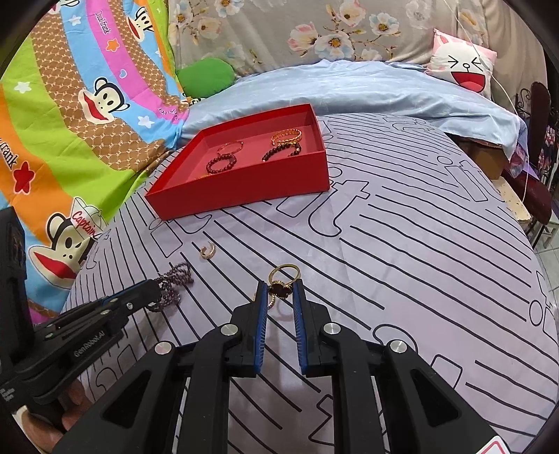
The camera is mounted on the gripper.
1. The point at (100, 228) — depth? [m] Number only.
0.38
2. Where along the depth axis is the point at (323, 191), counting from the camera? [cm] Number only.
24
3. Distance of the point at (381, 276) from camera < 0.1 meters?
no
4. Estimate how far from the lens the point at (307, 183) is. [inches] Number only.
9
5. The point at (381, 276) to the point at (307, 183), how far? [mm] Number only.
127
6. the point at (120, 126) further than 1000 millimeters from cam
no
